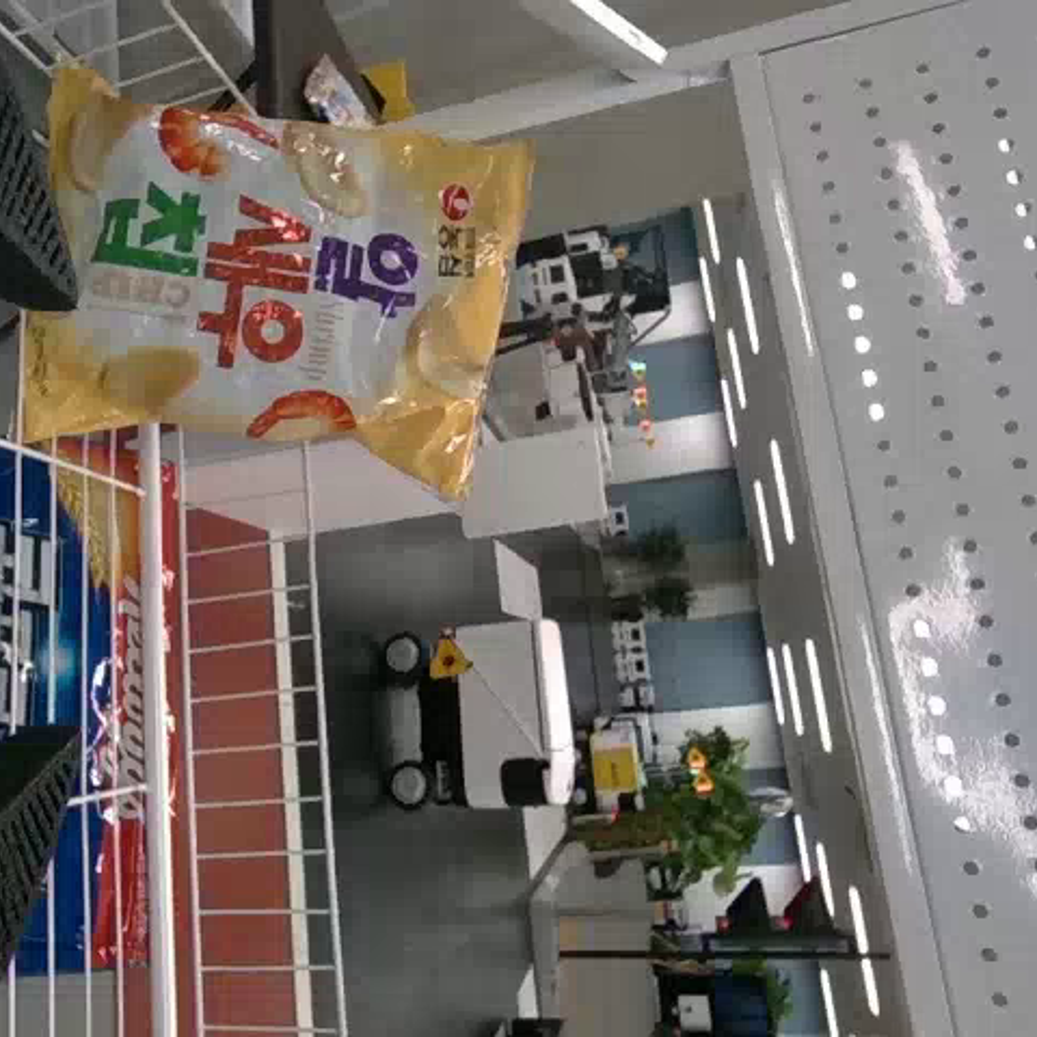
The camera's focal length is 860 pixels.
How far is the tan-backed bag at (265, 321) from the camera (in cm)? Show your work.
Real size ≈ 15.2 cm
Opposite edges: (250, 434), (292, 123)
Size in pixels = √((292 - 250)² + (434 - 123)²) = 314 px
Distance from the camera = focal length × real size / size in pixels = 860 × 15.2 / 314 = 41.6 cm
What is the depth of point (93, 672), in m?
0.444
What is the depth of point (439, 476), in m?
0.427
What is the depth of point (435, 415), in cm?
41.3
